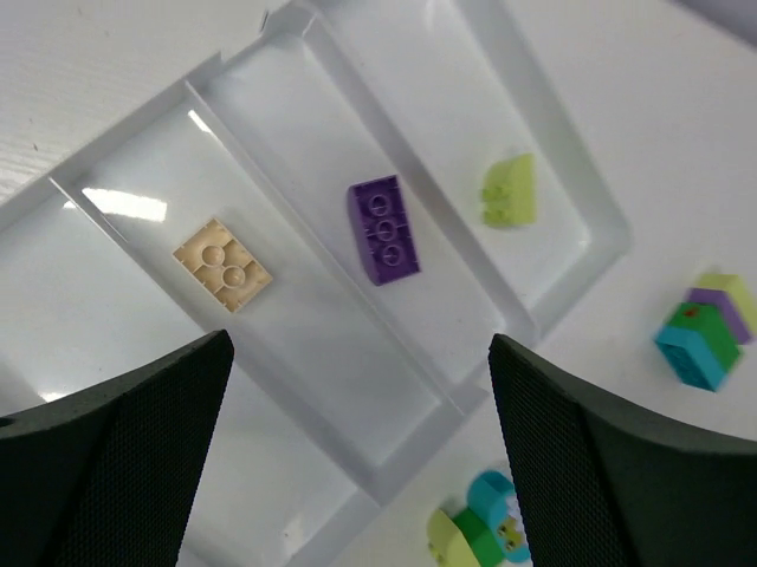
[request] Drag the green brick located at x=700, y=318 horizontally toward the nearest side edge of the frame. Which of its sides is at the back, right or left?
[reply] left
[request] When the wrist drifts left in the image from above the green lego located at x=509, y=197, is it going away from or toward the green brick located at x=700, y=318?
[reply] away from
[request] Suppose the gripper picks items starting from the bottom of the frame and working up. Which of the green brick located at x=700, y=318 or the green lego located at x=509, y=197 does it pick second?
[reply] the green lego
